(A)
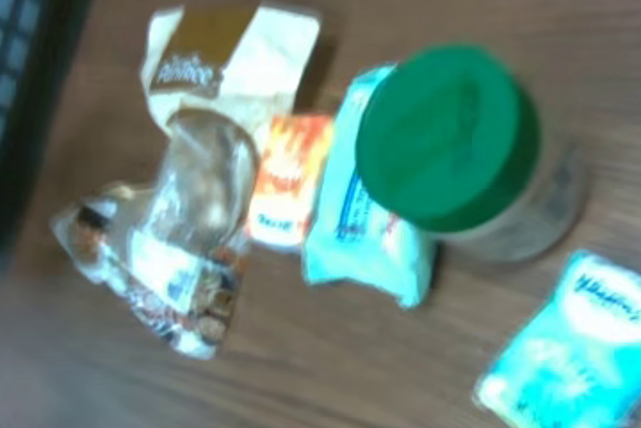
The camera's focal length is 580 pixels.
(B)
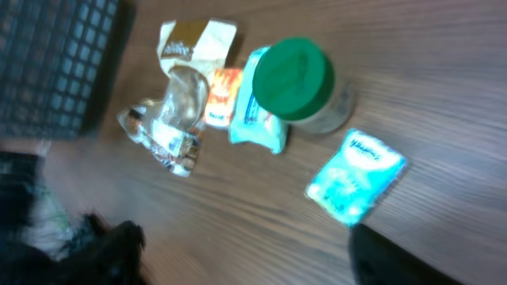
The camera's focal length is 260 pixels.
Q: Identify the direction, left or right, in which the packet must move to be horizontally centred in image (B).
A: Left.
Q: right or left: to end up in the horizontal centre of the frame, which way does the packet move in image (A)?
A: Left.
